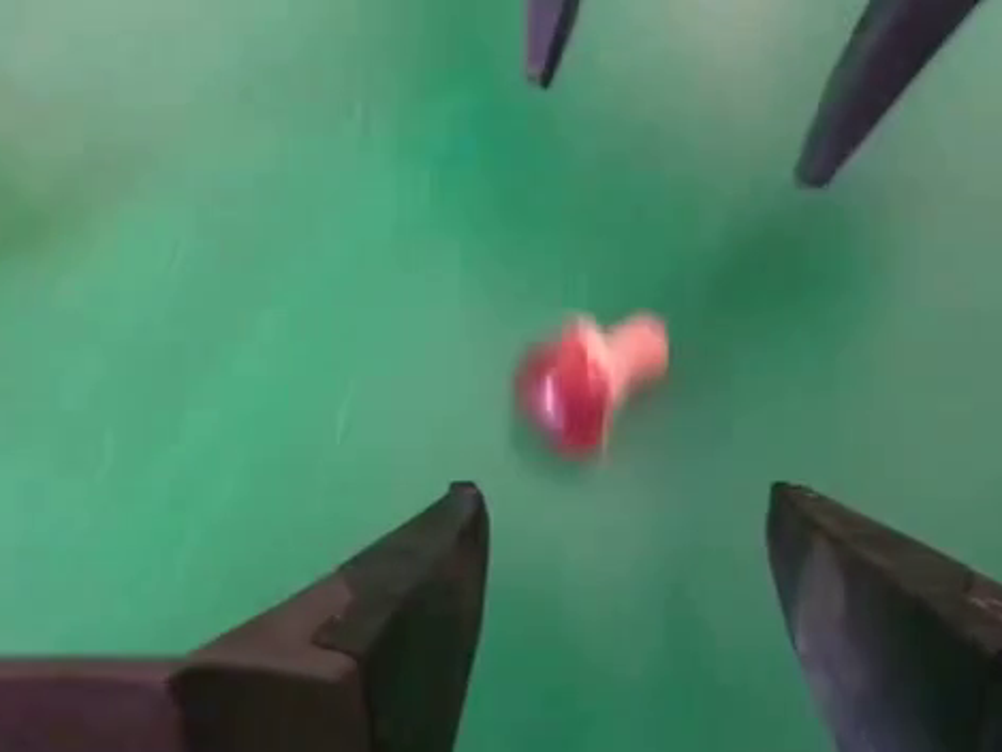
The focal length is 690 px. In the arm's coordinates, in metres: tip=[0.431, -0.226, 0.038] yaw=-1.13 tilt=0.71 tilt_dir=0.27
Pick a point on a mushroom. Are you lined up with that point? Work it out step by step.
Mushroom: at (588, 383)
Going straight down, the gripper lands at: (586, 546)
Gap right in the picture ≈ -0.002 m
Gap up in the picture ≈ 0.032 m
Picture right, in the arm's axes = (cos(yaw), sin(yaw)) = (cos(-1.13), sin(-1.13)) = (0.427, -0.904)
Picture up, in the arm's axes = (-sin(yaw), cos(yaw)) = (0.904, 0.427)
Move = gap right × picture right + gap up × picture up = -0.002 × (0.427, -0.904) + 0.032 × (0.904, 0.427) = (0.028, 0.015) m
Target = tip + move = (0.431, -0.226) + (0.028, 0.015) = (0.459, -0.211) m
Length of the move = √(0.028² + 0.015²) = 0.032 m
Lined up (within 0.02 m)? 0.032 ≥ 0.02, so no
